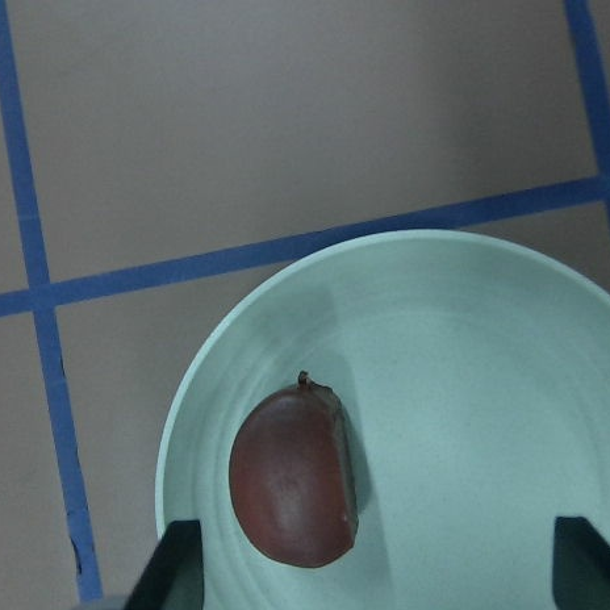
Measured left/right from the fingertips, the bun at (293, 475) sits 1 in left.
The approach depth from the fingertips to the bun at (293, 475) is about 2 in.
